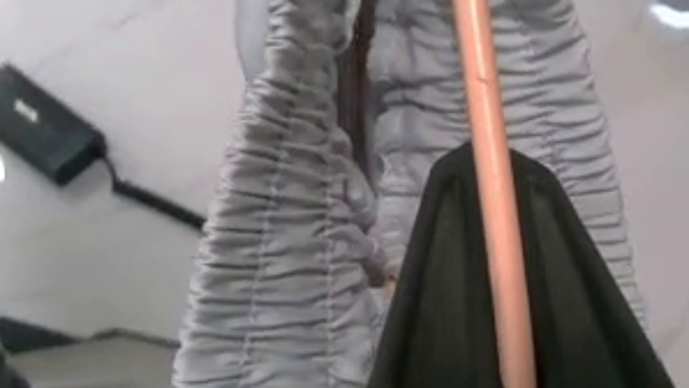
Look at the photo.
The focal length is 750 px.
The camera's distance to point (190,121) comes out to one hundred twenty-four centimetres.
Measured point to point, point (135,109) and point (190,121) are nine centimetres apart.
Point (107,319) lies at a distance from point (54,370) of about twenty-eight centimetres.
